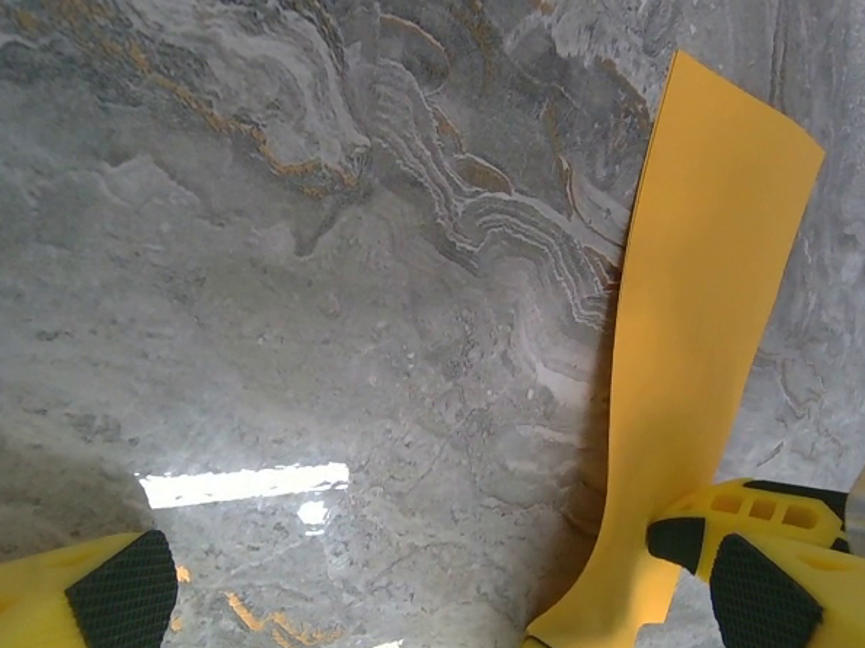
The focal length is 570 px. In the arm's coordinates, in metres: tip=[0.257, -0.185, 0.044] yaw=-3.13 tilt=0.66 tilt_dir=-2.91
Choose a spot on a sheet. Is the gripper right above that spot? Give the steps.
Sheet: at (704, 321)
Going straight down, the gripper lands at: (342, 479)
Offset right in the picture ~ 0.134 m
Offset up in the picture ~ 0.011 m
Picture right, in the arm's axes = (cos(yaw), sin(yaw)) = (cos(-3.13), sin(-3.13)) = (-1.000, -0.012)
Picture up, in the arm's axes = (-sin(yaw), cos(yaw)) = (0.012, -1.000)
Move = offset right * picture right + offset up * picture up = 0.134 * (-1.000, -0.012) + 0.011 * (0.012, -1.000) = (-0.134, -0.013) m
Target = tip + move = (0.257, -0.185) + (-0.134, -0.013) = (0.123, -0.198) m
Length of the move = sqrt((-0.134)**2 + (-0.013)**2) = 0.135 m
Lined up (within 0.02 m)? 0.135 >= 0.02, so no
